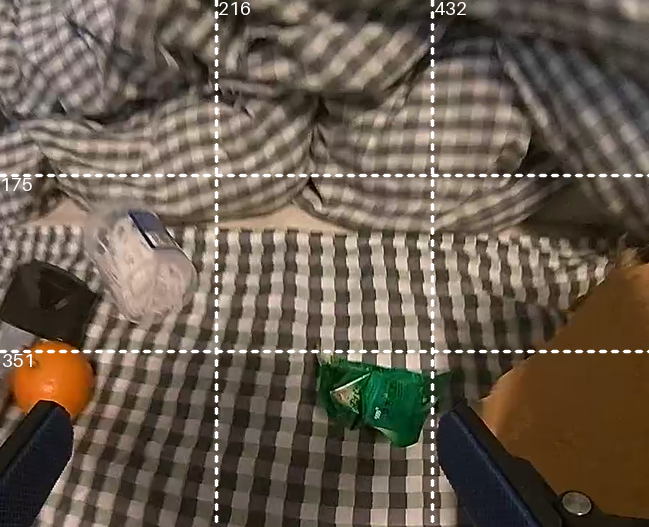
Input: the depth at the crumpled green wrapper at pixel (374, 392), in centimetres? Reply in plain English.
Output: I'd estimate 23.0 cm.
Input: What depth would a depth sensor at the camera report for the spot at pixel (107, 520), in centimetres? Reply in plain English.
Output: Around 19.0 cm.
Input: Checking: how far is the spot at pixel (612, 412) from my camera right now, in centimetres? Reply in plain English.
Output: 12.2 cm from the camera.
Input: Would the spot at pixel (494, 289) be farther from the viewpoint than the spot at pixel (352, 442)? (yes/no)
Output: Yes.
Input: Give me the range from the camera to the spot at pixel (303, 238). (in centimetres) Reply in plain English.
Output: Somewhere near 34.2 cm.
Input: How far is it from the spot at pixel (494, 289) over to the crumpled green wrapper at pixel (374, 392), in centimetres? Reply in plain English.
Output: 13.8 cm or so.
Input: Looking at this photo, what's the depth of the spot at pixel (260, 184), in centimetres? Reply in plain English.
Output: Roughly 34.1 cm from the viewpoint.
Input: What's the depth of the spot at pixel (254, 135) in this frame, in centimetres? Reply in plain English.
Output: I'd say 32.8 cm.
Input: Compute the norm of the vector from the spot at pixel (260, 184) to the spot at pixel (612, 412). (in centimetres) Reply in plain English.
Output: The distance is about 28.8 cm.
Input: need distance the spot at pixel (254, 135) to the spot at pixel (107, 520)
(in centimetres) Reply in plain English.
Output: Best guess: 28.5 cm.
